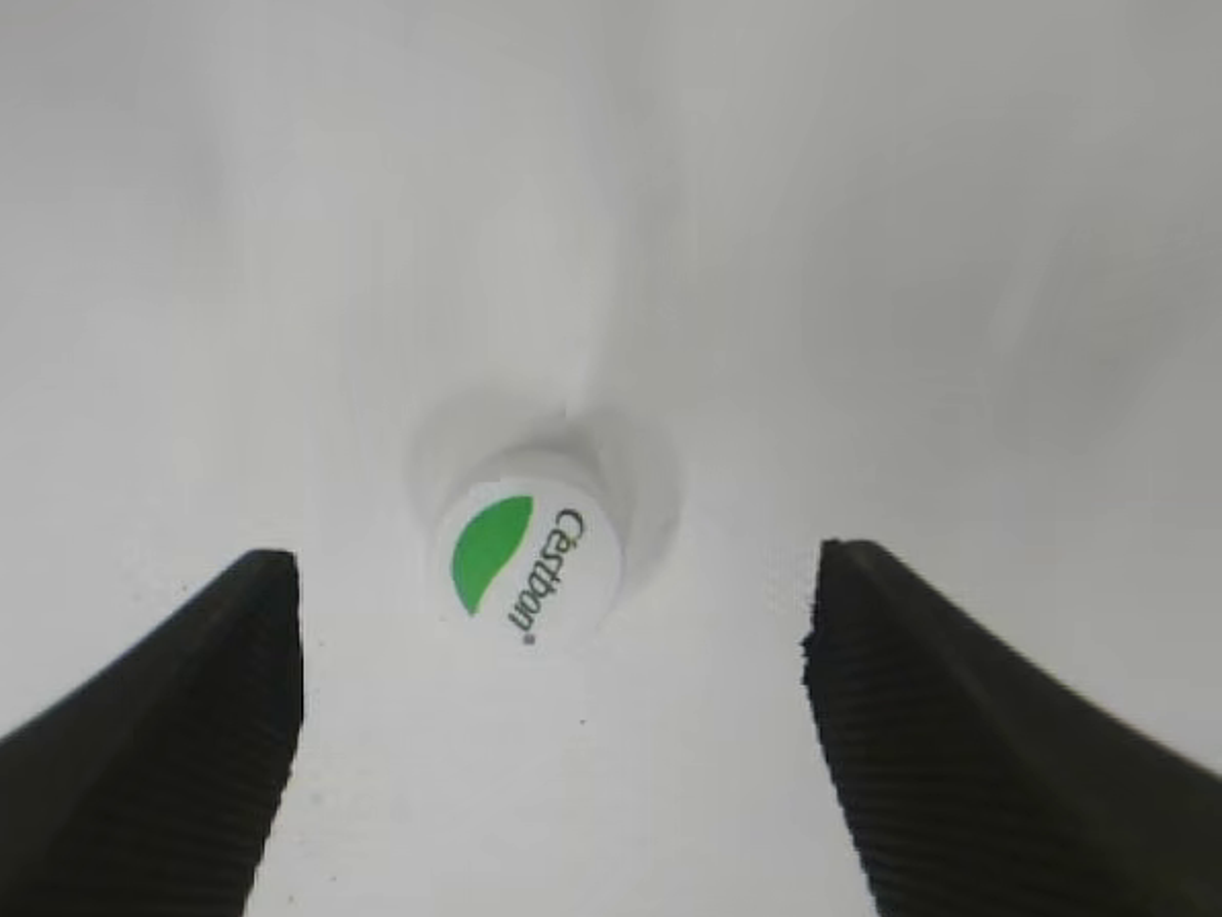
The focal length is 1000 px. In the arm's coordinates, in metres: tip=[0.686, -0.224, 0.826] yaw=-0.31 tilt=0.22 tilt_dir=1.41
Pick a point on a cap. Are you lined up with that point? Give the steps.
Cap: at (527, 556)
Where the gripper would land: (563, 539)
Error right in the picture ≈ -0.004 m
Error up in the picture ≈ -0.002 m
Picture right, in the arm's axes = (cos(yaw), sin(yaw)) = (cos(-0.31), sin(-0.31)) = (0.952, -0.305)
Picture up, in the arm's axes = (-sin(yaw), cos(yaw)) = (0.305, 0.952)
Move = error right × picture right + error up × picture up = -0.004 × (0.952, -0.305) + (-0.002) × (0.305, 0.952) = (-0.004, -0.001) m
Target = tip + move = (0.686, -0.224) + (-0.004, -0.001) = (0.682, -0.225) m
Length of the move = √((-0.004)² + (-0.001)²) = 0.004 m
Lined up (within 0.02 m)? 0.004 < 0.02, so yes
